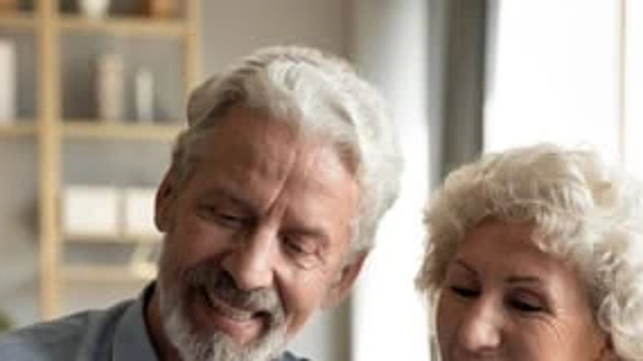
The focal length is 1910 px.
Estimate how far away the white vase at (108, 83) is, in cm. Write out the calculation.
Edge pixels: (110, 52), (110, 122)
Actual size ≈ 28.5 cm
Size in the image = 122 − 52 = 70 px
Depth = focal length × actual size ÷ size in the image = 1910 × 28.5 ÷ 70 = 777.6 cm
